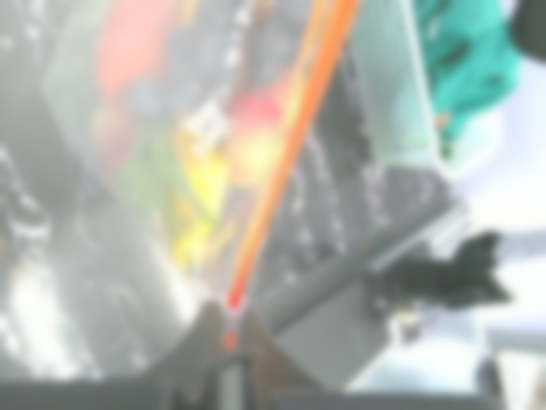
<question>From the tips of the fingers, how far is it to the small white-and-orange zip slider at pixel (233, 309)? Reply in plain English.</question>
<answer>About 0.020 m from the small white-and-orange zip slider at pixel (233, 309).</answer>
